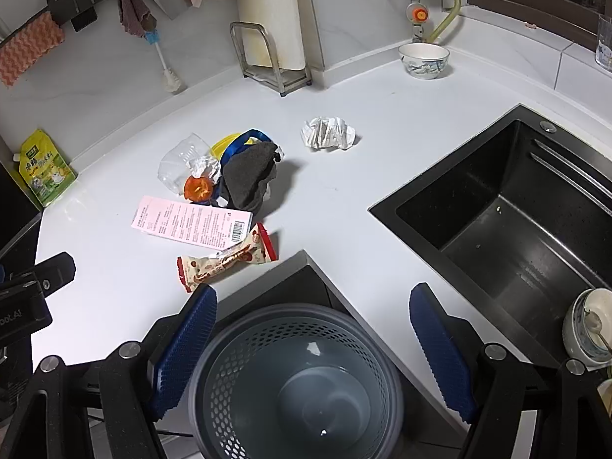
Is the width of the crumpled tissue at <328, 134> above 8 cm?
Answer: no
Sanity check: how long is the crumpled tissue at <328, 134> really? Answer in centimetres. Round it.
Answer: 9
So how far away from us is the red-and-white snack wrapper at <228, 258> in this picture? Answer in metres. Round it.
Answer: 0.34
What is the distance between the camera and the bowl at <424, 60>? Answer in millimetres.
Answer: 543
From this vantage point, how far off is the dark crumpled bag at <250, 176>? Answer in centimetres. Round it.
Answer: 38
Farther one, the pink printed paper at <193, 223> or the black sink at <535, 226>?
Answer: black sink
